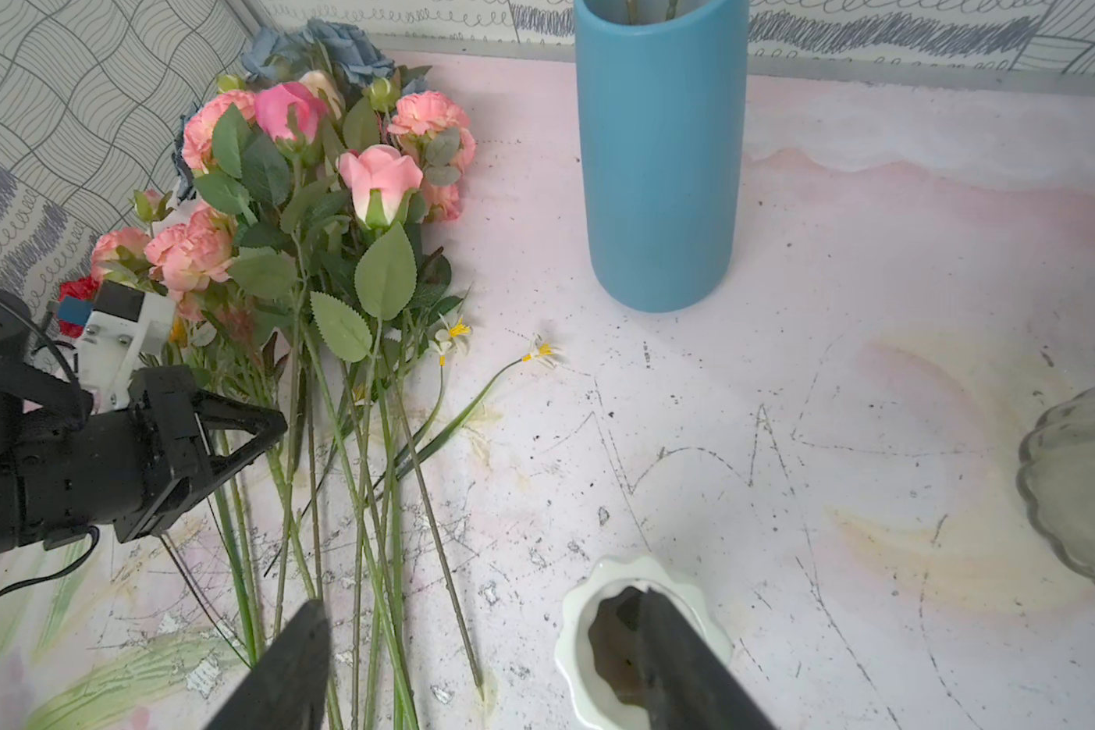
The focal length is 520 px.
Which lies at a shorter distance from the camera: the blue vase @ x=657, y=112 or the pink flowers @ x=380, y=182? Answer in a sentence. Of the blue vase @ x=657, y=112 and the pink flowers @ x=380, y=182, the camera is closer to the blue vase.
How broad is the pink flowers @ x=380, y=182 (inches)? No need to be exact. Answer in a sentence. In reality, the pink flowers @ x=380, y=182 is 2 in wide.
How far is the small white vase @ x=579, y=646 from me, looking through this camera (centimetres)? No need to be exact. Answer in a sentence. In this image, the depth of the small white vase @ x=579, y=646 is roughly 17 cm.
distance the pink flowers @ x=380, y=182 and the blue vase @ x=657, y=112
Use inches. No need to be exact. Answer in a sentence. The direct distance between the pink flowers @ x=380, y=182 and the blue vase @ x=657, y=112 works out to 8 in.
